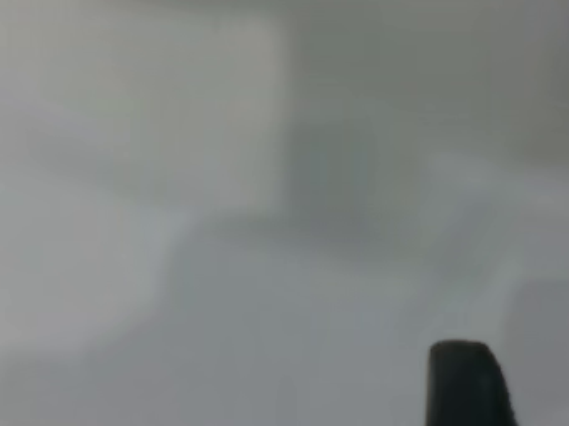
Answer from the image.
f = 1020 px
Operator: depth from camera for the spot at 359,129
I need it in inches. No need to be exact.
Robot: Close to 6 inches.
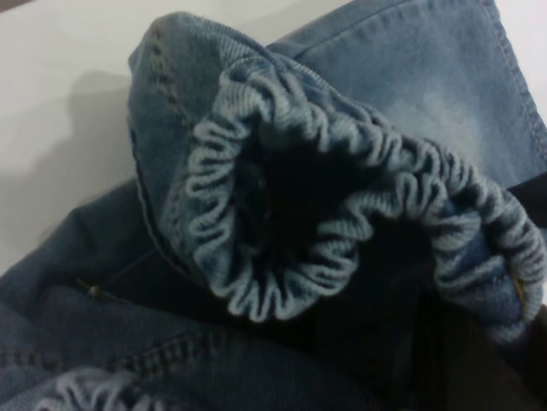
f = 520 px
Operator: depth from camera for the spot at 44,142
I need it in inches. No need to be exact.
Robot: Close to 10 inches.
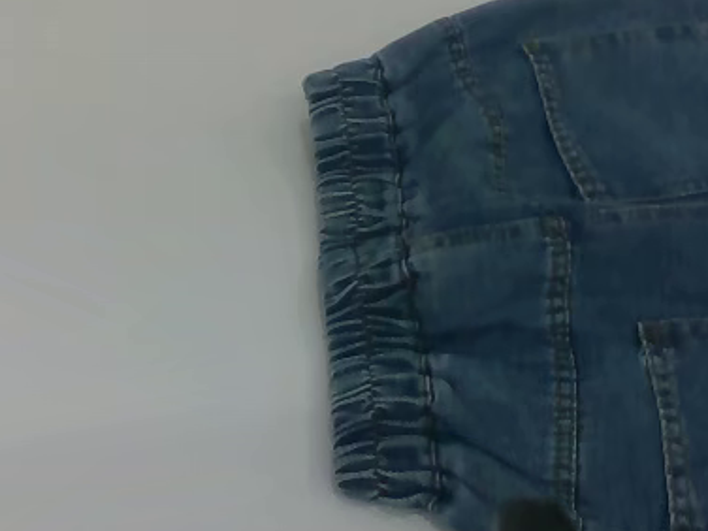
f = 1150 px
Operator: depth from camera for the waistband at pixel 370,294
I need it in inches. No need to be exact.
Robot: Close to 20 inches.
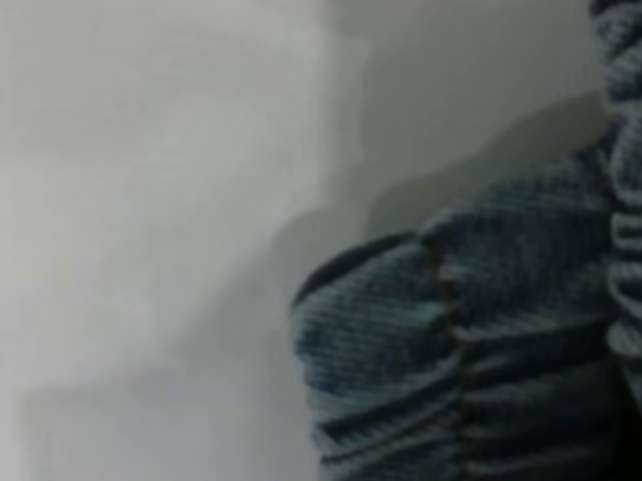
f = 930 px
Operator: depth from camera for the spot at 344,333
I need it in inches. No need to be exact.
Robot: Close to 4 inches.
